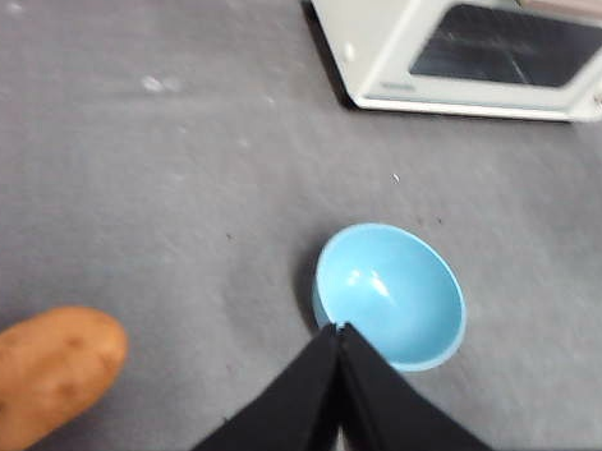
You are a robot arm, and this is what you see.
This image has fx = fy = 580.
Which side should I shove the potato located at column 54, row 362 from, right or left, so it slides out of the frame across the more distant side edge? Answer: left
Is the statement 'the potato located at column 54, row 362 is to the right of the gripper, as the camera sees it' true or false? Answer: false
